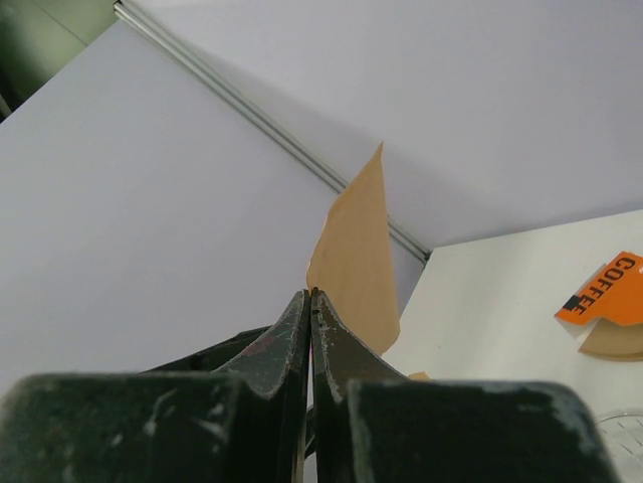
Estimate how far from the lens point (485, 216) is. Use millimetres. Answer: ~834 millimetres
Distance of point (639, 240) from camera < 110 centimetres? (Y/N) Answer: Y
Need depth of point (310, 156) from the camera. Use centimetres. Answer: ~98.9 centimetres
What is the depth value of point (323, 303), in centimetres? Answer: ~12.5 centimetres
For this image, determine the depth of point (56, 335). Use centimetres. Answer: ~74.0 centimetres
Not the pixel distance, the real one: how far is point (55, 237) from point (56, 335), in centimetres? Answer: ~18.7 centimetres
